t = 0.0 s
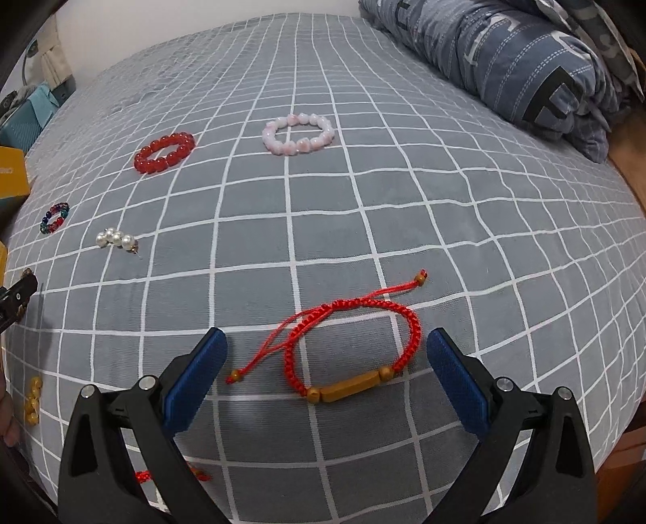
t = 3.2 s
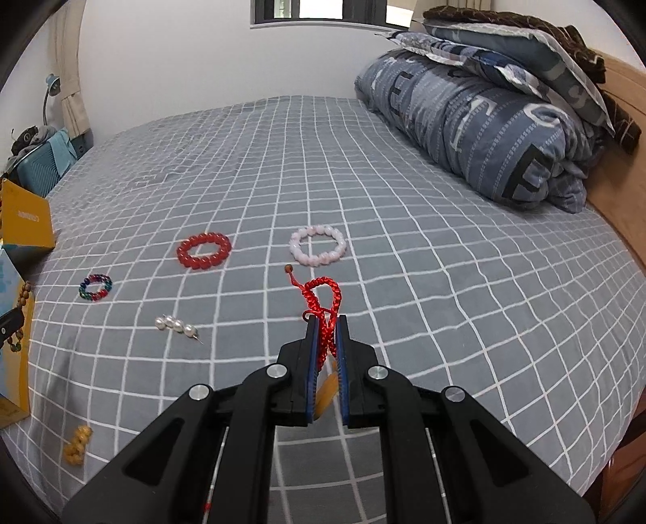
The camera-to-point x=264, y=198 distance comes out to 39.8 cm.
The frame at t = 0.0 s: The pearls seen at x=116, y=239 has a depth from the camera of 13.7 cm.
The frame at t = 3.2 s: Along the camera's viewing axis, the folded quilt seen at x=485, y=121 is 34.5 cm out.
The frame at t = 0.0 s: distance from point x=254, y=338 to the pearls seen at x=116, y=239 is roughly 13.8 cm
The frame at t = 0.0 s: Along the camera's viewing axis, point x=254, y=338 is 12.1 cm out.
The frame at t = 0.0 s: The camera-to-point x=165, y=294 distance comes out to 12.8 cm.
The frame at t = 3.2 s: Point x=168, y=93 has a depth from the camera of 75.8 cm.
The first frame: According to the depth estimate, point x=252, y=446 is 9.2 cm from the camera.
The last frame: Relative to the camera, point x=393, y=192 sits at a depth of 41.6 cm.
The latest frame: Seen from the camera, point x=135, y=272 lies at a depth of 25.5 cm.
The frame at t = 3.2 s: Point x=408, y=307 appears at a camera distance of 23.4 cm.
